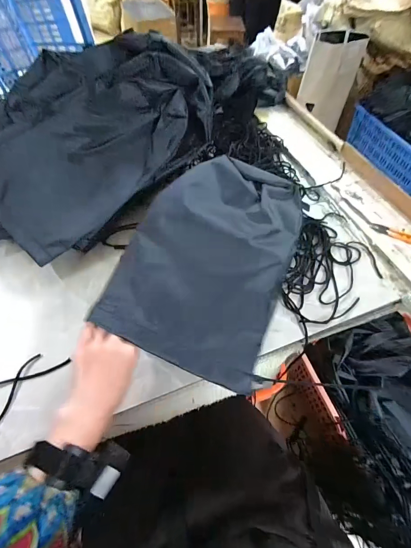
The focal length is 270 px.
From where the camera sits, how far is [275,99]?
775mm

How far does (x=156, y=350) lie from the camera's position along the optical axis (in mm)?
346

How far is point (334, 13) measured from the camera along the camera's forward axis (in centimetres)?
138.3

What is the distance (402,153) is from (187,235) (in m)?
1.417

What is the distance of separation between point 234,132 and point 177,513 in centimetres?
79.6

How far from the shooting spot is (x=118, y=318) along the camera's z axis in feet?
1.204

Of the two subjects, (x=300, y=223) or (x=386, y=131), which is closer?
(x=300, y=223)

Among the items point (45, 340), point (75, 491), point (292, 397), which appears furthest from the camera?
point (292, 397)

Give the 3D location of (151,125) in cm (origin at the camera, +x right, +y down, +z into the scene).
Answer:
(-11.8, -32.6, 60.1)

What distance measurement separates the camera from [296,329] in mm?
445

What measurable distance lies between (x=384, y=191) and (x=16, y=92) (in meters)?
0.814

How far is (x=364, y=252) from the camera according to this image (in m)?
0.525

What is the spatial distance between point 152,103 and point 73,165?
0.713 ft

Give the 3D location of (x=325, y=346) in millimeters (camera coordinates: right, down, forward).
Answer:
(360, 216, 821)

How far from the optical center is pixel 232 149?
65.8 centimetres

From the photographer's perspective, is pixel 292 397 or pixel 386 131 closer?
pixel 292 397

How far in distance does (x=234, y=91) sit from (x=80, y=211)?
1.832 ft

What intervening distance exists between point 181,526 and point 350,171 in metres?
0.761

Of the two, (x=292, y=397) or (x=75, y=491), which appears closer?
(x=75, y=491)

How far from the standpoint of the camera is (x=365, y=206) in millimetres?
580

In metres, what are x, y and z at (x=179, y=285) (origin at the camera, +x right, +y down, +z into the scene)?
(-0.038, 0.016, 0.396)

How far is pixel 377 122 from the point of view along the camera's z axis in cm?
141.2

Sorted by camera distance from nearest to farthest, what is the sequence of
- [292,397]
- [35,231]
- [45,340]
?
[45,340] → [35,231] → [292,397]
